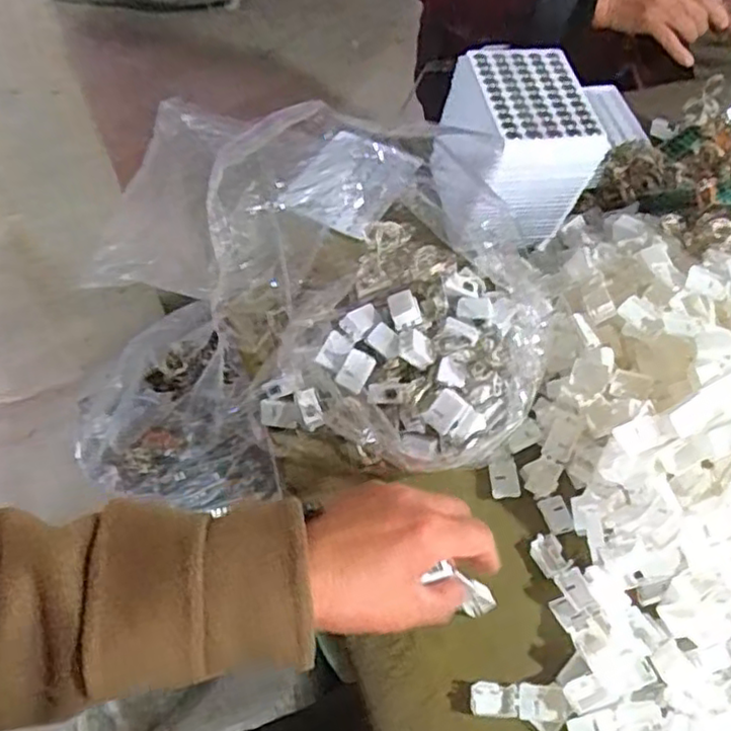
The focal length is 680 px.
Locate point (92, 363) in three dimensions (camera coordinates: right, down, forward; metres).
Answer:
(-0.483, 0.000, 1.251)

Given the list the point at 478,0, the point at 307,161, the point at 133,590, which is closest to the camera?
the point at 133,590

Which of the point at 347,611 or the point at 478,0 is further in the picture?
the point at 478,0

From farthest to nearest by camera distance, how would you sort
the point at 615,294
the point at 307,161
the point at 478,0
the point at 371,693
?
the point at 478,0, the point at 615,294, the point at 307,161, the point at 371,693

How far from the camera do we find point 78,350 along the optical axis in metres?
1.215

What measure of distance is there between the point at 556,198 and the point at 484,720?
39.7 cm

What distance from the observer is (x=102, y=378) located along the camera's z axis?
1.193 meters

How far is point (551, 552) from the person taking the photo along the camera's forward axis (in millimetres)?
445

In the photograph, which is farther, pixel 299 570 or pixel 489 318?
pixel 489 318

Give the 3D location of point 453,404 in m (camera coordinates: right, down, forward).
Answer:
(0.058, 0.026, 0.443)

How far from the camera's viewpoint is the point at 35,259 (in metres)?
1.055

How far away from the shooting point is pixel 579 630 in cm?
40.6

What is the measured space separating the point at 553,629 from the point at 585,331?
0.203m

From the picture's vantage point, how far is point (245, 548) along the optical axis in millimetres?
327

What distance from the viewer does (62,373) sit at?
4.092 feet

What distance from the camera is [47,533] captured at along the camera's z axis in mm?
337

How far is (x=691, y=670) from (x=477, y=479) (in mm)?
179

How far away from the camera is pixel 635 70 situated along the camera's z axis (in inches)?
38.22

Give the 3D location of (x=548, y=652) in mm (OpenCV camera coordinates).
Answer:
(116, 182, 413)

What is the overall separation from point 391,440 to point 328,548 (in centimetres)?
13.9

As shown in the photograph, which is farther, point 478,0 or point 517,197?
point 478,0

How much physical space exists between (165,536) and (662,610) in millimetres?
295

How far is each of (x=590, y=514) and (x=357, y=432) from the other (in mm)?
167
